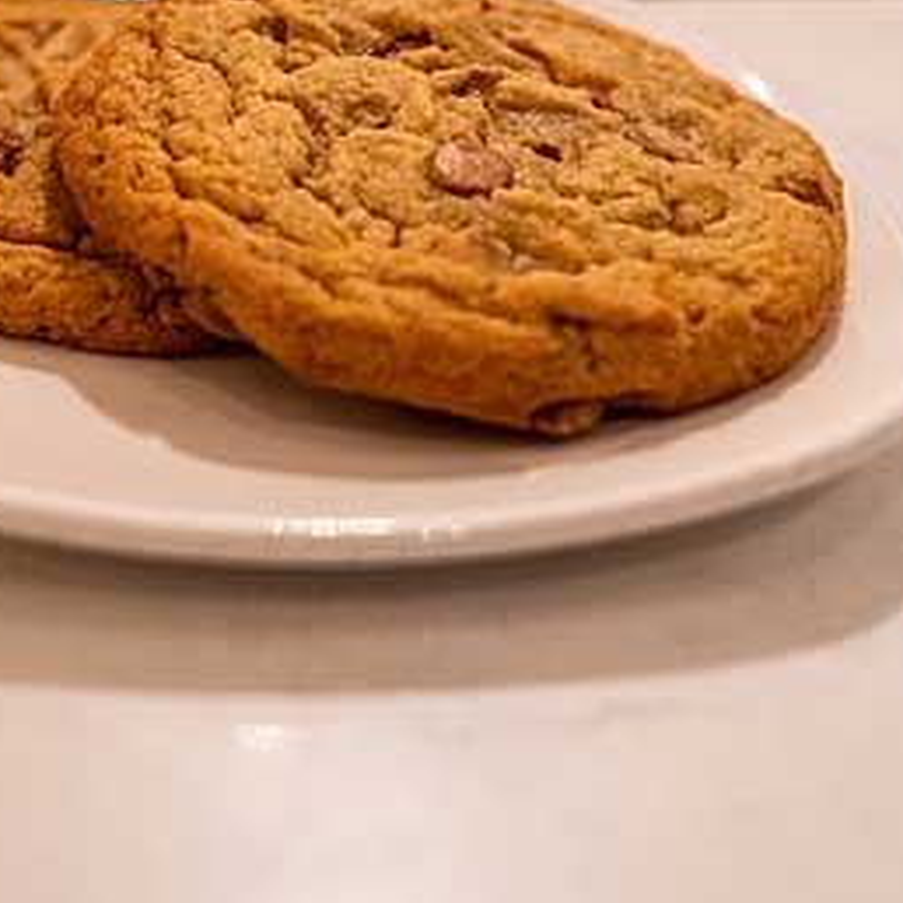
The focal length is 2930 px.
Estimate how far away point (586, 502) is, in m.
0.35
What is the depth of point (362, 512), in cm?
35.1
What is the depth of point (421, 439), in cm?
35.5
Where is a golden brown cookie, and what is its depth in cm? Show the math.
Position in the image: (449, 194)
Edges: (64, 89), (834, 285)
Apparent size = sqrt((834 - 64)^2 + (285 - 89)^2) = 795 px
Real size ≈ 9.8 cm
Distance = focal length * real size / apparent size = 2930 * 9.8 / 795 = 36.1 cm
